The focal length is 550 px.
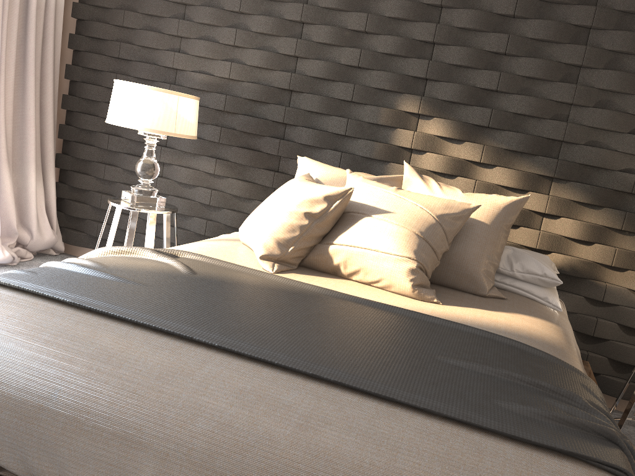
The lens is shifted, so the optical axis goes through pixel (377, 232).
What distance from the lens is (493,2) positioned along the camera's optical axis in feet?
9.68

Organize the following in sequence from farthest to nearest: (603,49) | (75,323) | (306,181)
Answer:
(603,49)
(306,181)
(75,323)

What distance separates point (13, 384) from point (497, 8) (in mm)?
2738

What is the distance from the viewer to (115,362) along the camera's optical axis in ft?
4.14

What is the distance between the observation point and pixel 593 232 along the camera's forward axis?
2.93 m

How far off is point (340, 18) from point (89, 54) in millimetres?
1711

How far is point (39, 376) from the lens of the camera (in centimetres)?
123

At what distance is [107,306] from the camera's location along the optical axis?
1.45m

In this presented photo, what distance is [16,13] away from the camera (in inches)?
127

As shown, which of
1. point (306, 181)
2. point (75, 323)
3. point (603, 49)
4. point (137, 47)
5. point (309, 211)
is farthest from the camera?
point (137, 47)

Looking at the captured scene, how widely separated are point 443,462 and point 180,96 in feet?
7.76

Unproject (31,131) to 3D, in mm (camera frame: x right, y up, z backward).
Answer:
(-2161, 630, -3406)

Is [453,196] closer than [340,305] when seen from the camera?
No

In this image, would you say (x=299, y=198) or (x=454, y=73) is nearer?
(x=299, y=198)

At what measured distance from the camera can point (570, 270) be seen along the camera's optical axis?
296 centimetres

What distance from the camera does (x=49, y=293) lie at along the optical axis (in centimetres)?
148

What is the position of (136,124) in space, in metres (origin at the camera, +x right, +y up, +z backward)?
(-1.21, 0.54, -2.75)

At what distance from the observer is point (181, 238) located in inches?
139

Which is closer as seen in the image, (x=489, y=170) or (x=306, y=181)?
(x=306, y=181)

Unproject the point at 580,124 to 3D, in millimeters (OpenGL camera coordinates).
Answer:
(1075, 571, -2891)

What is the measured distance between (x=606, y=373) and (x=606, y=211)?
892mm

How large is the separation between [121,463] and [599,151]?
2594 mm

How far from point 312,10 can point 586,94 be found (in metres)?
1.61
